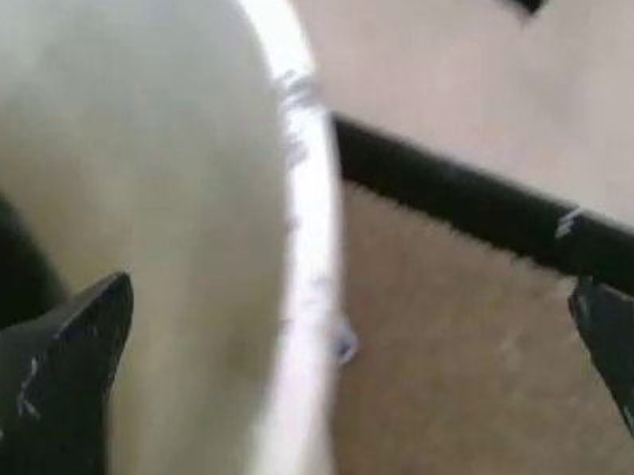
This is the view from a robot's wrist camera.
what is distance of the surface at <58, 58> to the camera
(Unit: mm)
About 197 mm
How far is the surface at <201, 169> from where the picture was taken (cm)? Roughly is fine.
About 19 cm
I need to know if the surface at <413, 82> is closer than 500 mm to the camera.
Yes
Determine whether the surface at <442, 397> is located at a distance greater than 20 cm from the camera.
Yes
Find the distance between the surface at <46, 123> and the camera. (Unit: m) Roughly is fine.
About 0.21 m
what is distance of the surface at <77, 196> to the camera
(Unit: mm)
About 218 mm
